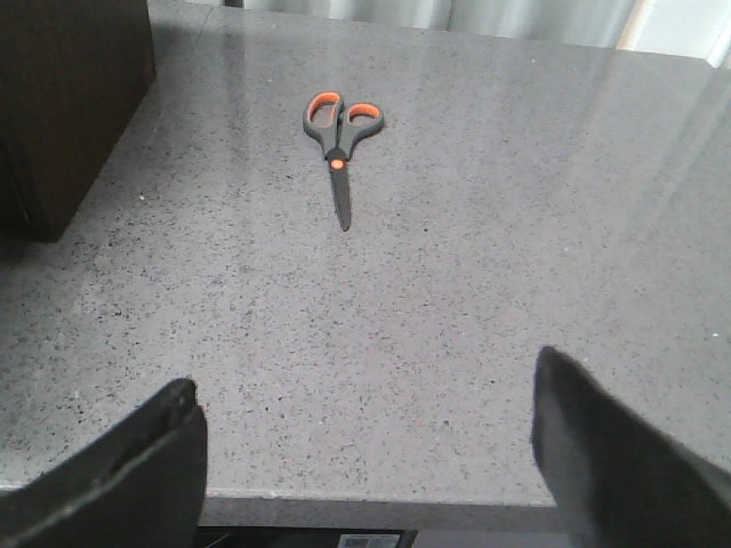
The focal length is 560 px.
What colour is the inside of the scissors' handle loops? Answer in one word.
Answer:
Orange
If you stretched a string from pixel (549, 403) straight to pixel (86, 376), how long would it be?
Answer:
0.290 meters
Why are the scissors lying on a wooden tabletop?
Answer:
They aren't on wood; they're lying on a grey, speckled, stone-like surface.
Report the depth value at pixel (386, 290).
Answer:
0.395 meters
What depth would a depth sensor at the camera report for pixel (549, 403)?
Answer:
0.106 meters
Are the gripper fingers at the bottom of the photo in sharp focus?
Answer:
No, the gripper fingers look blurry.
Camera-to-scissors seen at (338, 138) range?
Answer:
0.531 meters
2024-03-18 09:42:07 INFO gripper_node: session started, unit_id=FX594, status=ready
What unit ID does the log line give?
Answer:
The unit ID is FX594.
